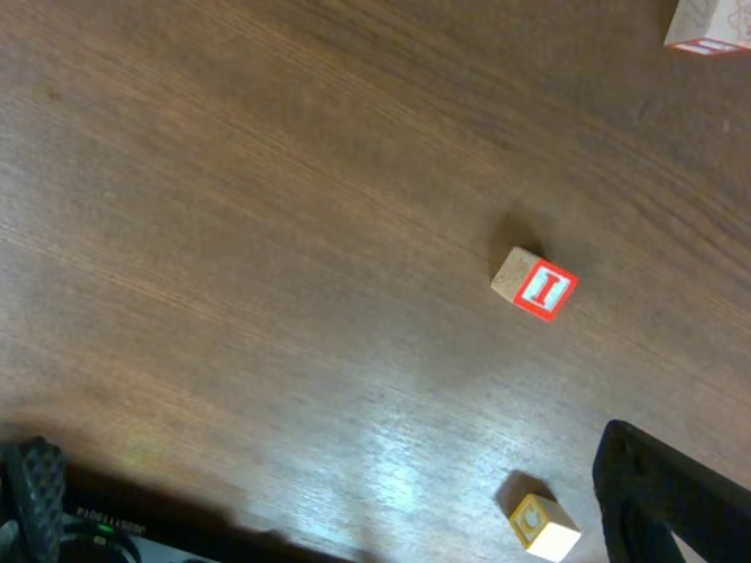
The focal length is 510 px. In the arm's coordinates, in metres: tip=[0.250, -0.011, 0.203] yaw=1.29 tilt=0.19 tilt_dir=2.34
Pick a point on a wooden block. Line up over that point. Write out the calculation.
Wooden block: at (717, 25)
Going straight down, the gripper lands at: (277, 235)
Gap right in the picture ≈ 0.224 m
Gap up in the picture ≈ 0.115 m
Picture right, in the arm's axes = (cos(yaw), sin(yaw)) = (cos(1.29), sin(1.29)) = (0.277, 0.961)
Picture up, in the arm's axes = (-sin(yaw), cos(yaw)) = (-0.961, 0.277)
Move = gap right × picture right + gap up × picture up = 0.224 × (0.277, 0.961) + 0.115 × (-0.961, 0.277) = (-0.048, 0.247) m
Goal = tip + move = (0.250, -0.011) + (-0.048, 0.247) = (0.202, 0.236) m
Distance to move = √((-0.048)² + 0.247²) = 0.252 m
Lined up already (within 0.02 m)? 0.252 ≥ 0.02, so no
